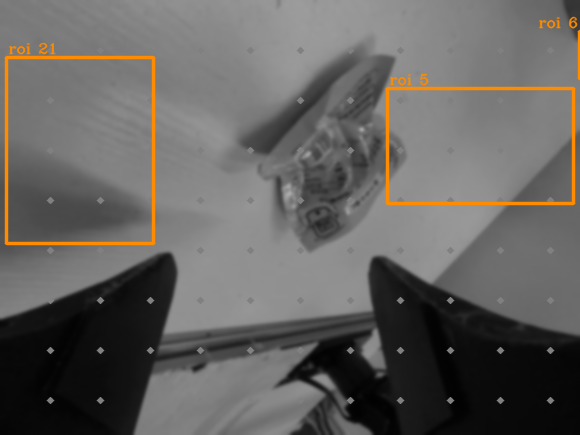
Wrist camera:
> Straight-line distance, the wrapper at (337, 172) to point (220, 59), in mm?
84mm.
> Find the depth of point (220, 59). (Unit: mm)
130mm.
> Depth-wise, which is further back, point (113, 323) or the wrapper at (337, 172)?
The wrapper at (337, 172).
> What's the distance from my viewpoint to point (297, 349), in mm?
426mm.
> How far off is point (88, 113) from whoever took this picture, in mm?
114mm.
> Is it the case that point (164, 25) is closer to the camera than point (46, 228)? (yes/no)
Yes.
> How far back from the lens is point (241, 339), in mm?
330mm.
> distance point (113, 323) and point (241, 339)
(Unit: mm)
247mm.
